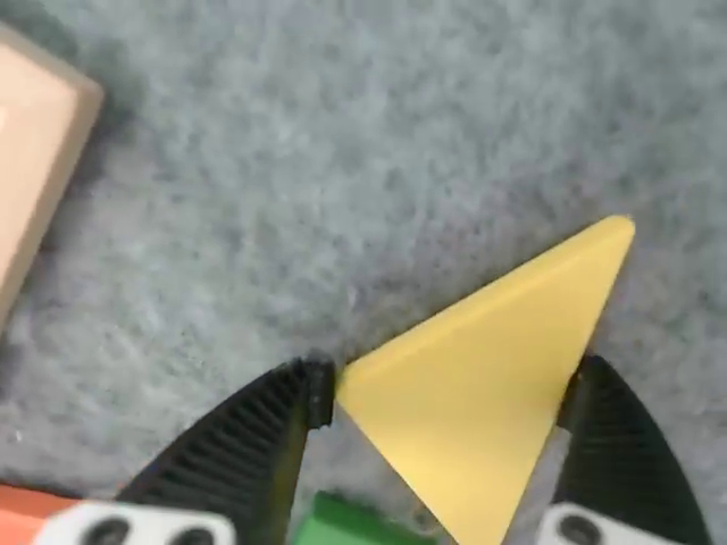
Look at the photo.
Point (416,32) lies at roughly 89 mm from the camera.
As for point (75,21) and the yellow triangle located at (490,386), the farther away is the yellow triangle located at (490,386).
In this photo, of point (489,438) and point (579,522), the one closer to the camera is point (579,522).
